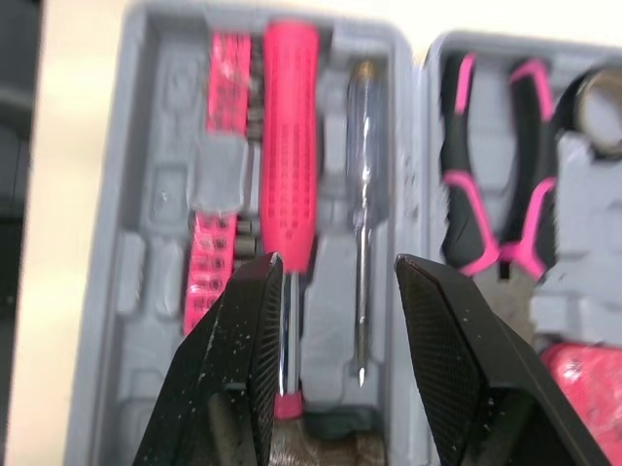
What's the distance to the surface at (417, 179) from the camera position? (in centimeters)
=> 15.3
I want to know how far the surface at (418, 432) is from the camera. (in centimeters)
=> 14.1
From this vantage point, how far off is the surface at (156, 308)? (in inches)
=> 5.5
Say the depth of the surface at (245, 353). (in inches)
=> 2.4
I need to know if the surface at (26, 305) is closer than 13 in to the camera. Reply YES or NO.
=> YES
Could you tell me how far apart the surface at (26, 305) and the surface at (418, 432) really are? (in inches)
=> 6.2
